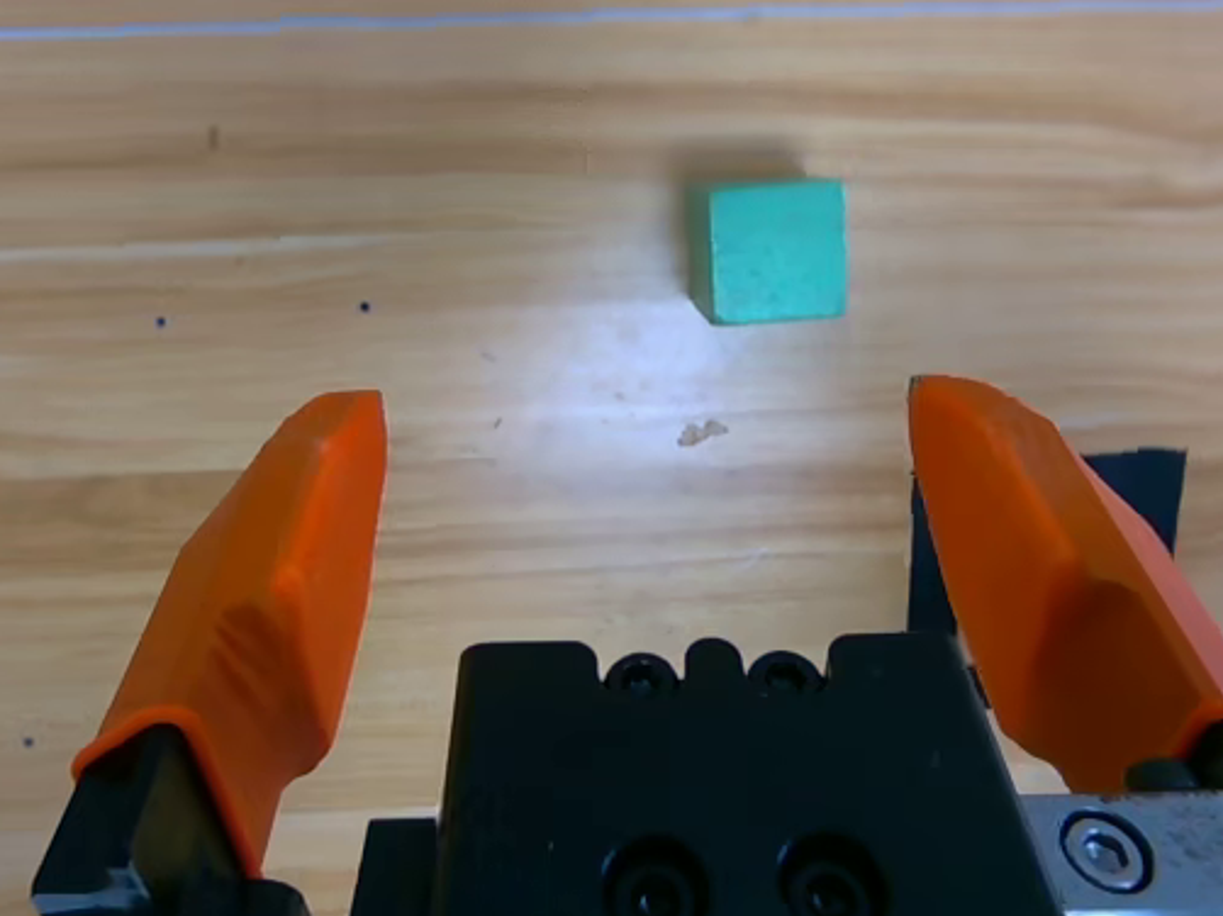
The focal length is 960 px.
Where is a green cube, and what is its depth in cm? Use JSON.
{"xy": [768, 249], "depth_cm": 27.9}
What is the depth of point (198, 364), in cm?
31.8
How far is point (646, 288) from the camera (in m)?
0.32
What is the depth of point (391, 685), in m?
0.35
